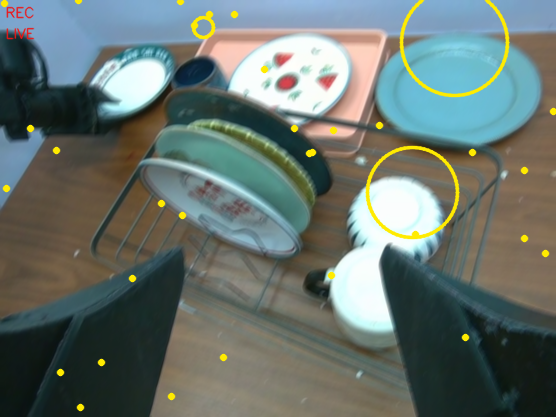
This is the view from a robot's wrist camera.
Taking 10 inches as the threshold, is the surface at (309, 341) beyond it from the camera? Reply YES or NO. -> YES
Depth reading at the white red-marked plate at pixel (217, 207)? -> ~16.5 inches
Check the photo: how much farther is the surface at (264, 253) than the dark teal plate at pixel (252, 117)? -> ~3.6 inches
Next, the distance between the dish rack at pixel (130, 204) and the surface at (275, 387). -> ~14.5 inches
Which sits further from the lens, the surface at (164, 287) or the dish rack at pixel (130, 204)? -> The dish rack at pixel (130, 204)
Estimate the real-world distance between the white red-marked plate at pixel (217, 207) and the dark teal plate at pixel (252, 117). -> ~4.9 inches
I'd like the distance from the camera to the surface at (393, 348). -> ~15.0 inches
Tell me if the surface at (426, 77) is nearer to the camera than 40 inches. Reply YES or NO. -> YES
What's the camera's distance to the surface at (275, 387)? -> ~15.4 inches
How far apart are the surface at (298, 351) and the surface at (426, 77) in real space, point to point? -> ~17.3 inches
